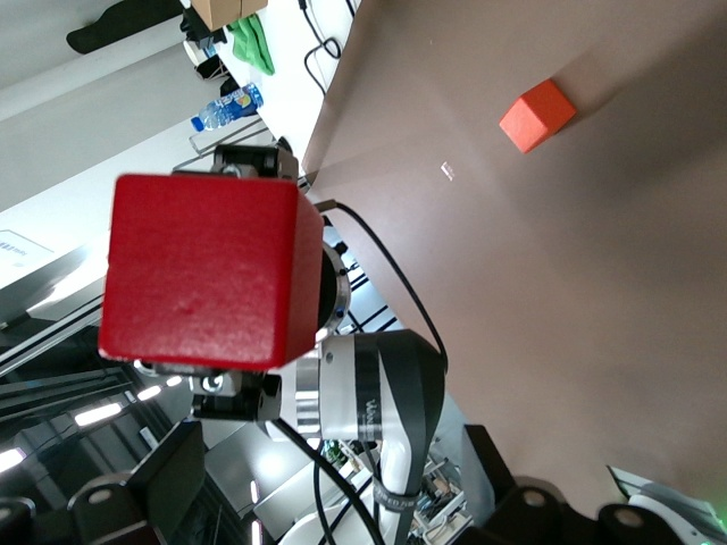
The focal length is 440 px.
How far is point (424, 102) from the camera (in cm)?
67.3
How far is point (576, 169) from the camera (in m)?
0.514
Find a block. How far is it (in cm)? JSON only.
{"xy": [210, 274], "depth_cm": 13.1}
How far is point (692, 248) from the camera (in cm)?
45.1
